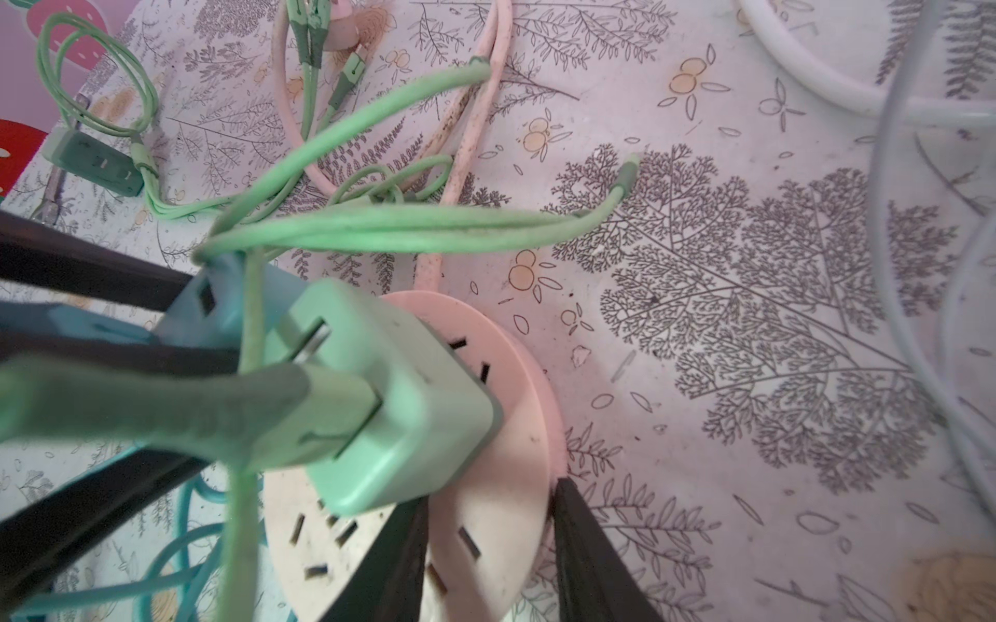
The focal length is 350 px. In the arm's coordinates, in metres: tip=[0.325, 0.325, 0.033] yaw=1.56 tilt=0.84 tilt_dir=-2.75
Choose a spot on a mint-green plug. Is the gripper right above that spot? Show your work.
Mint-green plug: at (398, 398)
Spot straight below the gripper: (488, 501)
Offset right in the image: about -0.001 m
Offset up in the image: about 0.024 m
Image right, in the arm's axes = (cos(yaw), sin(yaw)) = (cos(1.56), sin(1.56)) = (0.011, 1.000)
Image up, in the arm's axes = (-sin(yaw), cos(yaw)) = (-1.000, 0.011)
Move = offset right * image right + offset up * image up = -0.001 * (0.011, 1.000) + 0.024 * (-1.000, 0.011) = (-0.024, -0.001) m
Goal = tip + move = (0.325, 0.325) + (-0.024, -0.001) = (0.301, 0.324) m
Length of the move = sqrt((-0.024)^2 + (-0.001)^2) = 0.024 m
Lined up (within 0.02 m)? 0.024 >= 0.02, so no
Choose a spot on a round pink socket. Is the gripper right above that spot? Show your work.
Round pink socket: at (501, 420)
Spot straight below the gripper: (488, 501)
Offset right in the image: about 0.005 m
Offset up in the image: about 0.019 m
Image right, in the arm's axes = (cos(yaw), sin(yaw)) = (cos(1.56), sin(1.56)) = (0.011, 1.000)
Image up, in the arm's axes = (-sin(yaw), cos(yaw)) = (-1.000, 0.011)
Move = offset right * image right + offset up * image up = 0.005 * (0.011, 1.000) + 0.019 * (-1.000, 0.011) = (-0.019, 0.005) m
Goal = tip + move = (0.325, 0.325) + (-0.019, 0.005) = (0.306, 0.330) m
Length of the move = sqrt((-0.019)^2 + 0.005^2) = 0.01965 m
Lined up (within 0.02 m)? 0.01965 < 0.02, so yes
